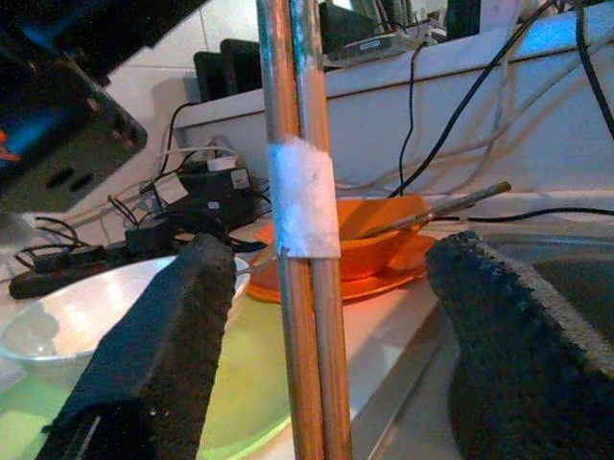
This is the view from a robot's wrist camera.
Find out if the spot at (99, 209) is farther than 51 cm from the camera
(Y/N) Y
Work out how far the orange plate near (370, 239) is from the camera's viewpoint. Estimated at 32.0 cm.
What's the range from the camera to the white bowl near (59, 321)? It's 27.1 cm away.
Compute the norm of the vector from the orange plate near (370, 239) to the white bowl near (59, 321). Estimated: 24.2 cm.
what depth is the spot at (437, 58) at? Depth: 45.9 cm.
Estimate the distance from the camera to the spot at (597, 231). The depth is 39.7 cm.
